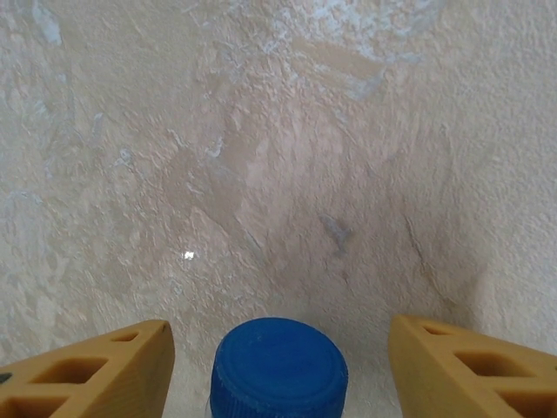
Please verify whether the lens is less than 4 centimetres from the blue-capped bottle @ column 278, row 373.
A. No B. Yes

A

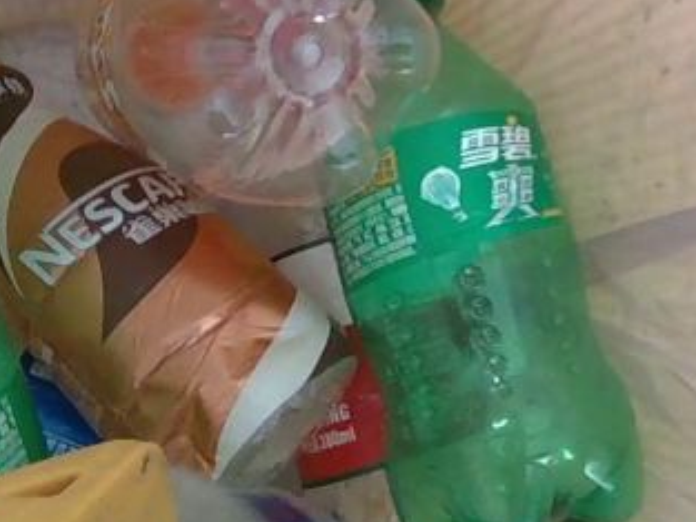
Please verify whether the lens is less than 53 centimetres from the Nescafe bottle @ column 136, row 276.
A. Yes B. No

A

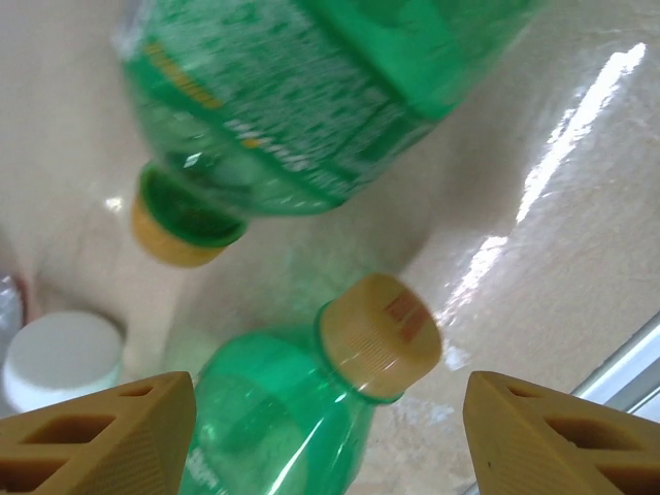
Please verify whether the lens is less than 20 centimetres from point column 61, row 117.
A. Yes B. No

A

